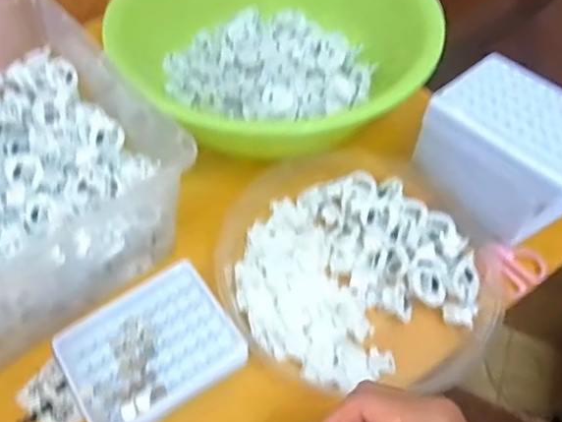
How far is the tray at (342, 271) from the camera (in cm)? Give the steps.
Endpoints: (216, 284), (502, 284)
Actual size ≈ 26.0 cm
Size in the image = 502 - 216 = 286 px
Focal length ≈ 550 px
Depth = focal length × actual size / size in the image = 550 × 26.0 / 286 = 50.0 cm
